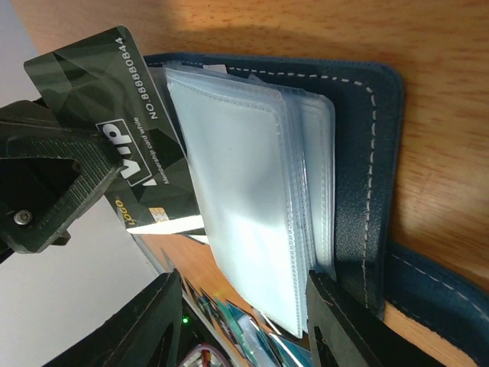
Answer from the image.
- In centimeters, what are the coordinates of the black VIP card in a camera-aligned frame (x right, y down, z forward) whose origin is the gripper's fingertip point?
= (-5.1, -6.8, 0.7)
